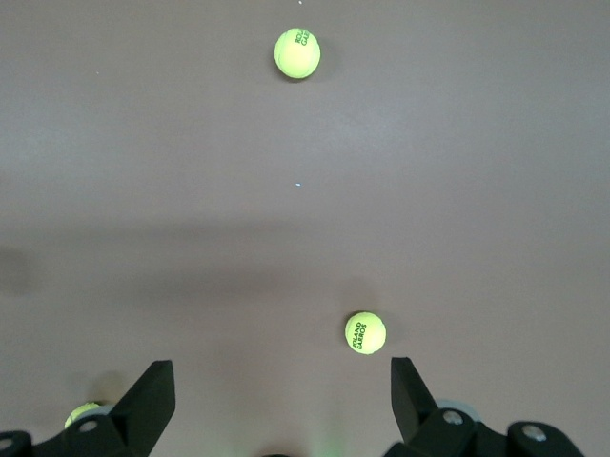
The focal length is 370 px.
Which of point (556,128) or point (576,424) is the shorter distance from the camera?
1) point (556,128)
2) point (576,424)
1)
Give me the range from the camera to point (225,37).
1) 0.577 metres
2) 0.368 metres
1)
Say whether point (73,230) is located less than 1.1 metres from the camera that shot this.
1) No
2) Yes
2)
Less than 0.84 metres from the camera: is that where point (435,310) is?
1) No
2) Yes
2)
